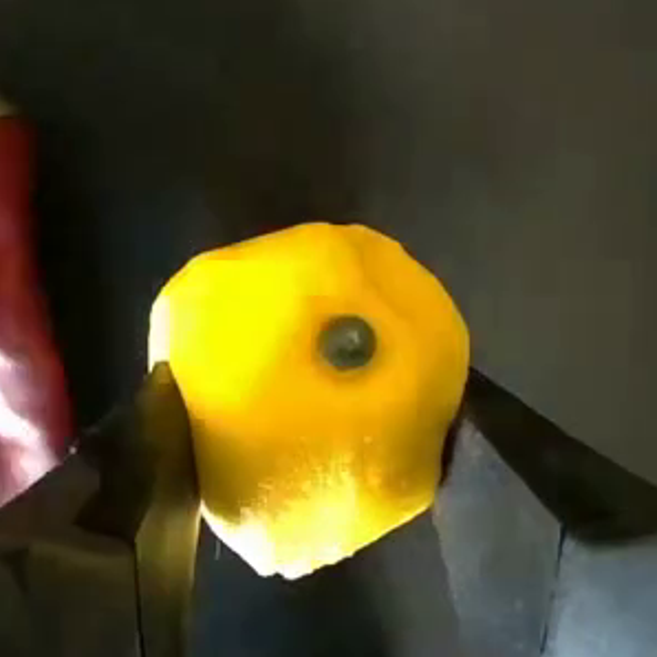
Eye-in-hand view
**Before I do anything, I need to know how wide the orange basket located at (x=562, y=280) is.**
Not in the image

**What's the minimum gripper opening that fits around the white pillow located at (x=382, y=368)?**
No white pillow visible

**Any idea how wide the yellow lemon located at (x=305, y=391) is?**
About 3.6 centimetres

